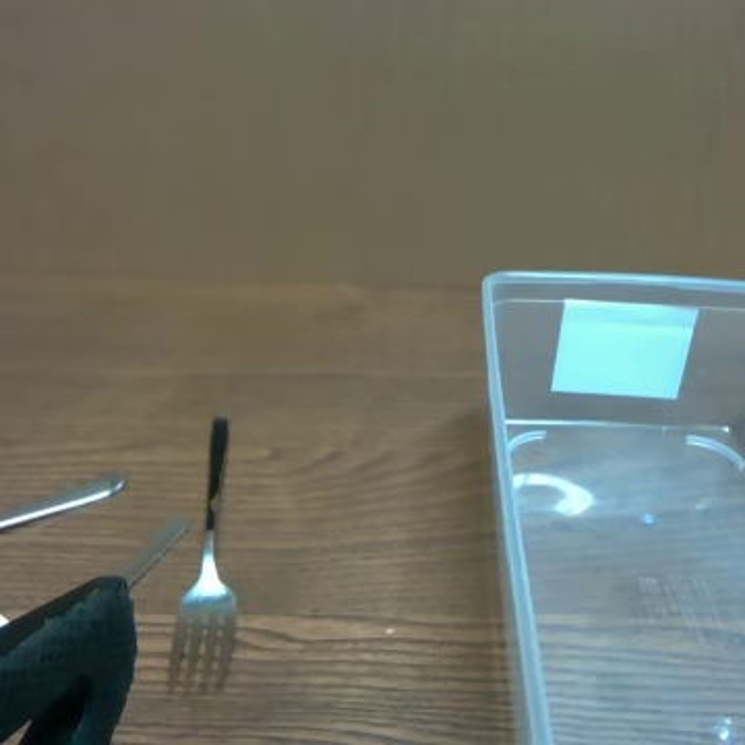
Q: how wide is the white rectangular sticker, more than 200 millimetres? Format: JSON
A: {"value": false}
